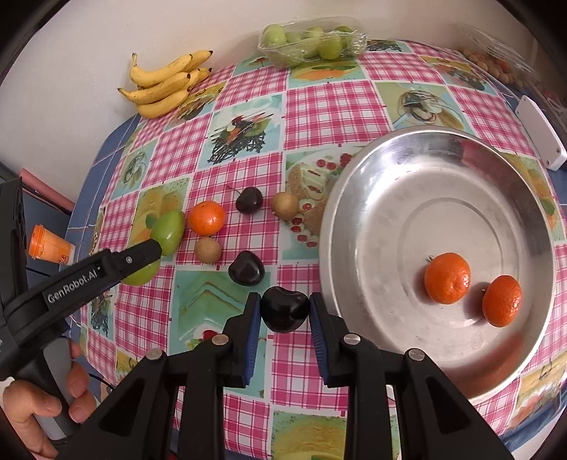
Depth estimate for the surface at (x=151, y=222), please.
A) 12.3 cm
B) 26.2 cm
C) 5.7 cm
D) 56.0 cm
B
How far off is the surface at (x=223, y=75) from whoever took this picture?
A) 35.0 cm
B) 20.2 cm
A
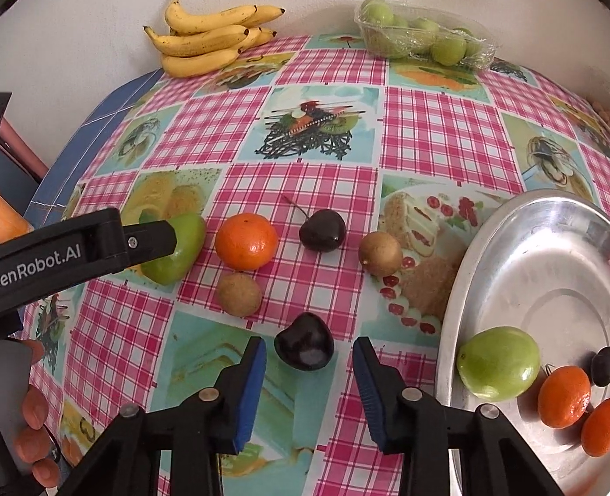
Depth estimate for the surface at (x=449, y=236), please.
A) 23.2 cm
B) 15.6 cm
B
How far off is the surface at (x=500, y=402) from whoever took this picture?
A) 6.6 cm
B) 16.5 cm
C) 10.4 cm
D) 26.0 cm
C
